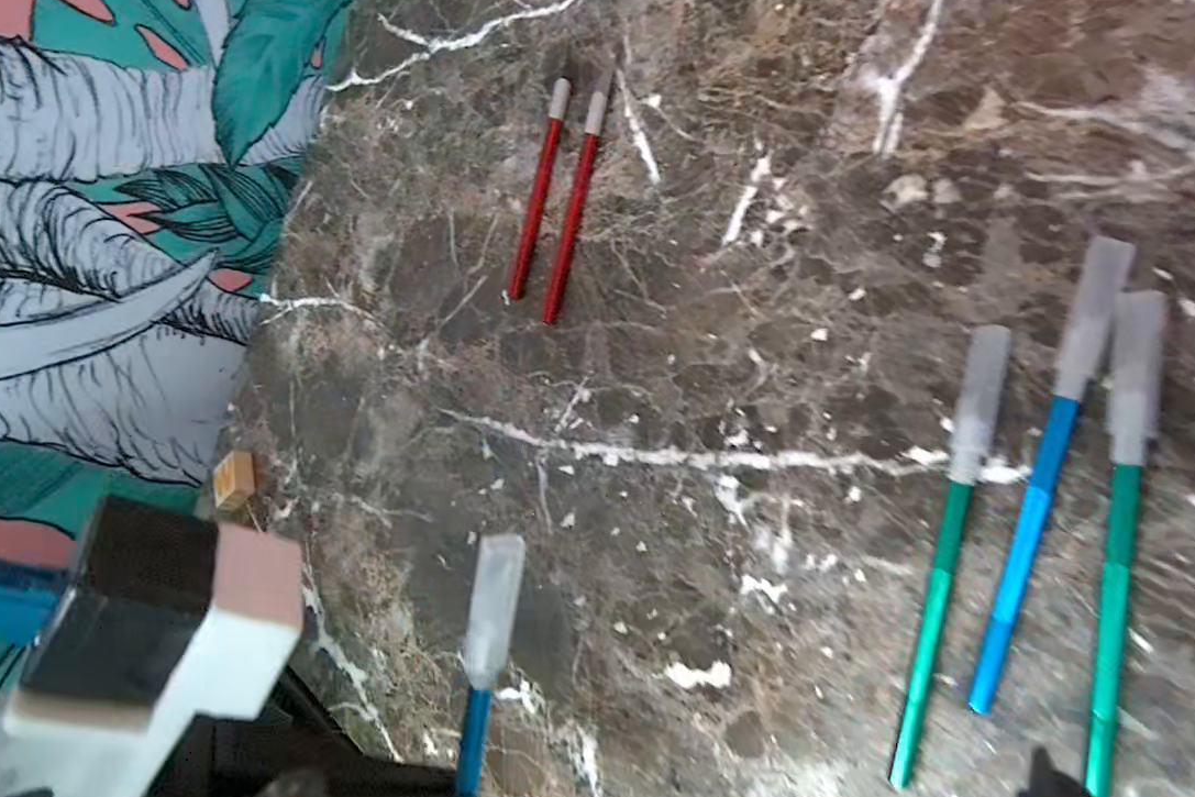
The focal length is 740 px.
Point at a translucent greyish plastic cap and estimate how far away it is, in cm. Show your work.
Position in the image: (994, 340)
Edge pixels: (962, 483), (994, 326)
Size in pixels = √((994 − 962)² + (483 − 326)²) = 160 px
True size ≈ 5.0 cm
Distance = focal length × true size ÷ size in pixels = 740 × 5.0 ÷ 160 = 23.1 cm
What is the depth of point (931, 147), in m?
0.28
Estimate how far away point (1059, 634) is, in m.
0.23
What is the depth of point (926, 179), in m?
0.28
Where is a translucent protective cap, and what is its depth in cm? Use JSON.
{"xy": [1104, 275], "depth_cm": 22.8}
